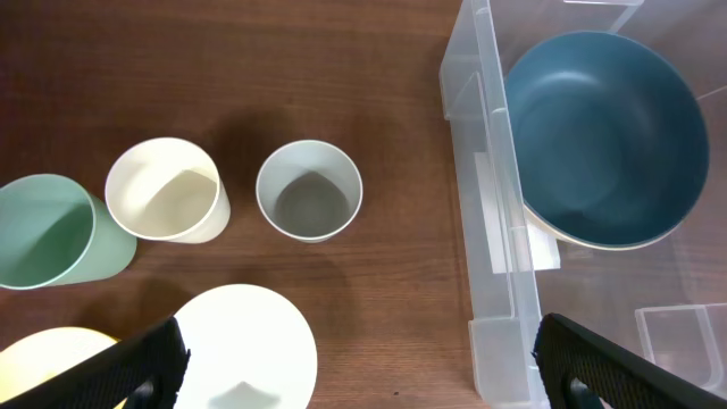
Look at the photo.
hey which is further back, pixel (50, 231) or pixel (546, 291)
Pixel (546, 291).
please estimate depth for pixel (230, 164)
A rough figure will do.
Approximately 358 millimetres.
checking depth order, pixel (571, 75) or pixel (201, 273) nearer the camera?
Pixel (201, 273).
Please tell me the depth of pixel (368, 22) as seen from the camera. A rough figure will do.
Approximately 418 millimetres.
Checking: how far is pixel (542, 73) from my camera right now? A rough figure will do.
Approximately 375 millimetres.
